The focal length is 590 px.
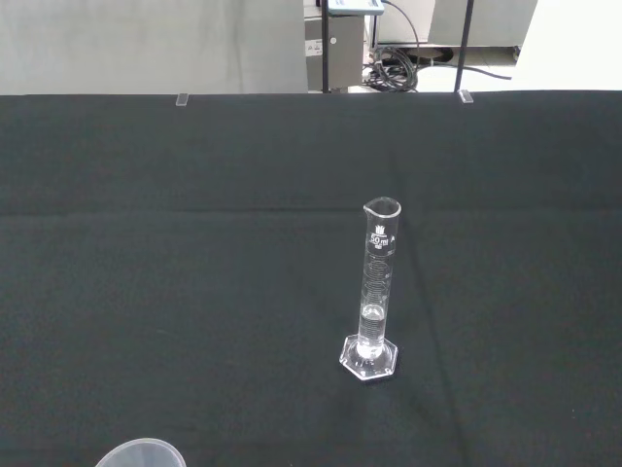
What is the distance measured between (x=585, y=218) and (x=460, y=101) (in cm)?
34.2

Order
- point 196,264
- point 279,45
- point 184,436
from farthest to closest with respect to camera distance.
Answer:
point 279,45
point 196,264
point 184,436

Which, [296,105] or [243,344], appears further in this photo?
[296,105]

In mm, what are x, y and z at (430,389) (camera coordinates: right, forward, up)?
(116, 593, -154)

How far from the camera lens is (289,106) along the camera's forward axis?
102.9cm

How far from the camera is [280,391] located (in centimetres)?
58.9

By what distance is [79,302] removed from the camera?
2.220ft

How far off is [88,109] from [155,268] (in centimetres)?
43.0

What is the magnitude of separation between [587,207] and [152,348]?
1.966 ft

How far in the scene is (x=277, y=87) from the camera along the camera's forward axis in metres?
1.886

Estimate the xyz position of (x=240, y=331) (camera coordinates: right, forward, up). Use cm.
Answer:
(-8.0, 64.6, -10.5)

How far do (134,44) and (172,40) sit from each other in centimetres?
11.0

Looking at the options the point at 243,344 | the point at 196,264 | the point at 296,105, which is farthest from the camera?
the point at 296,105

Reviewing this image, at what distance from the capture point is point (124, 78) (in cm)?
179.7

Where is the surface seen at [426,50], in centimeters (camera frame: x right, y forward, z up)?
(50.6, 269.0, 83.2)

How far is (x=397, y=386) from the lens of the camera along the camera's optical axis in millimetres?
594

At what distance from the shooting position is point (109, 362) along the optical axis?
61.4 cm

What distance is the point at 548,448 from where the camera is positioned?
21.55 inches

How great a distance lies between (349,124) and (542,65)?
915 mm

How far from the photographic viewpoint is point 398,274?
2.348ft

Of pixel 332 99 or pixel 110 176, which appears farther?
pixel 332 99

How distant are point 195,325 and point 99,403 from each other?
0.124 meters

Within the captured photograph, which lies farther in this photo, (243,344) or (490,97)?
(490,97)
